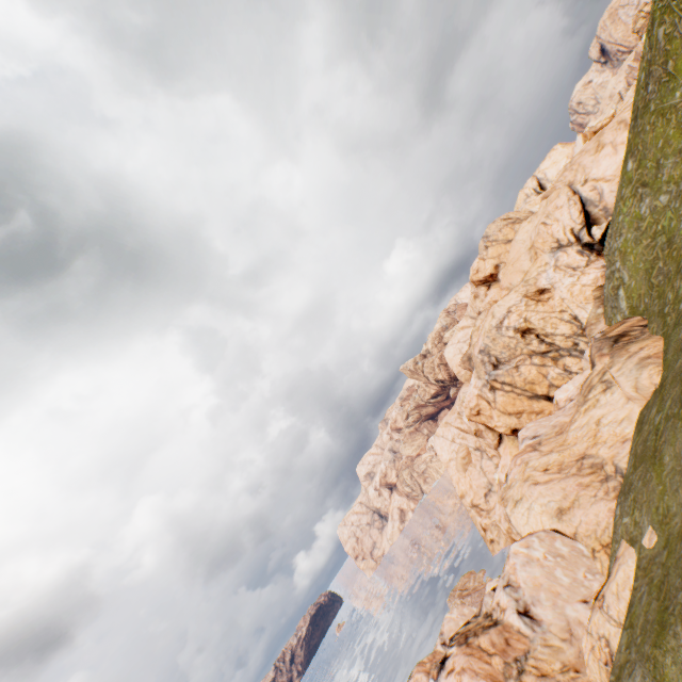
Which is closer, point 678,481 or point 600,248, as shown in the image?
point 678,481

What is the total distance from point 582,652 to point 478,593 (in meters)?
50.5

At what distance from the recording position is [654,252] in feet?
92.0

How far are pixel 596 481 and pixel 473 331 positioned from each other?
4604cm

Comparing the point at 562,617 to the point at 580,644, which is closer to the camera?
the point at 580,644

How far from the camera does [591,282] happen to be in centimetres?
4269

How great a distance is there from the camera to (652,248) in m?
28.4

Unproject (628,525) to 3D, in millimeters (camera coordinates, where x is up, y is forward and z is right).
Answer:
(-9565, 17641, 14857)

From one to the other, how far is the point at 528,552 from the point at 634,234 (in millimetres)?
28885

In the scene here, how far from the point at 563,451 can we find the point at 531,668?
15459mm

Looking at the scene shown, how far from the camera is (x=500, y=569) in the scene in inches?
2245

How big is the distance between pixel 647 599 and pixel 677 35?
126 feet

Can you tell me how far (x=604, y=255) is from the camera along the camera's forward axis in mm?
42469

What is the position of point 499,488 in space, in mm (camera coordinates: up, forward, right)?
(-24751, 57188, 26539)

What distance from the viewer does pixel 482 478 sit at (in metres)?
69.6

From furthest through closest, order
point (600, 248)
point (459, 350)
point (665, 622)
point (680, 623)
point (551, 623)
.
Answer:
point (459, 350) → point (600, 248) → point (551, 623) → point (665, 622) → point (680, 623)

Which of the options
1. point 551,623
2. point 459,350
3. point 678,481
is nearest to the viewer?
point 678,481

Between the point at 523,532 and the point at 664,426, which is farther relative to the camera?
the point at 523,532

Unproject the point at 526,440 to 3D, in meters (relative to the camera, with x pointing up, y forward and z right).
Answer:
(-9.82, 33.59, 18.32)

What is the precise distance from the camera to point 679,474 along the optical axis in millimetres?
13984

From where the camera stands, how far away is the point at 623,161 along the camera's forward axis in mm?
34438

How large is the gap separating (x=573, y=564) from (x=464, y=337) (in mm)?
62200

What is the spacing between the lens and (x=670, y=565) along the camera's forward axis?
41.3 ft
